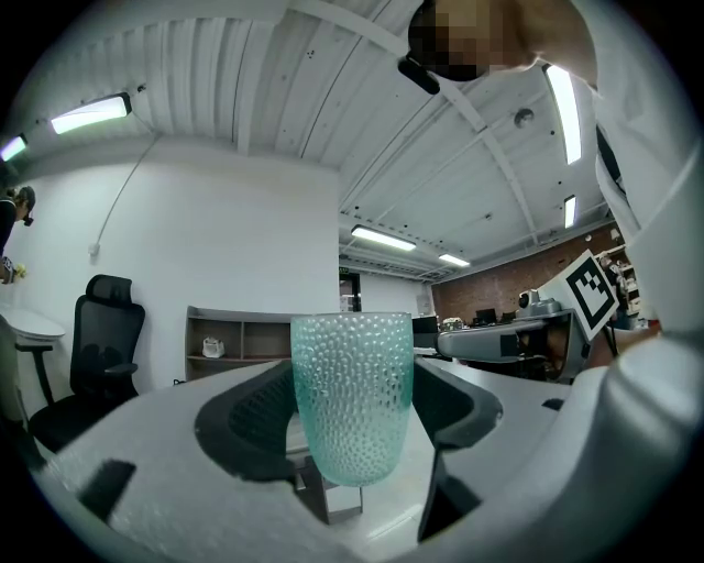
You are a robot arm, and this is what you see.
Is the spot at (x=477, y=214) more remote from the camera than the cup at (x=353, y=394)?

Yes

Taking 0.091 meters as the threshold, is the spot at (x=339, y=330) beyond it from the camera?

No

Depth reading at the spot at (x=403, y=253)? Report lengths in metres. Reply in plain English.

The photo places the spot at (x=403, y=253) at a depth of 4.10 meters.

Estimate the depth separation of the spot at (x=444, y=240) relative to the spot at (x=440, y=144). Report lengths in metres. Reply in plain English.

The depth offset of the spot at (x=444, y=240) relative to the spot at (x=440, y=144) is 2.09 meters.

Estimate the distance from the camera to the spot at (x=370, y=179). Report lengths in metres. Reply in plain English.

Measured from the camera, the spot at (x=370, y=179) is 1.91 meters away.

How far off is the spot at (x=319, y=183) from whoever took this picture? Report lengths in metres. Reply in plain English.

From where the picture was taken, the spot at (x=319, y=183) is about 1.50 meters away.

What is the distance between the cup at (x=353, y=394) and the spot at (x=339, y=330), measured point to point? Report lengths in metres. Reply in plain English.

The real-world distance between the cup at (x=353, y=394) and the spot at (x=339, y=330) is approximately 0.03 meters.

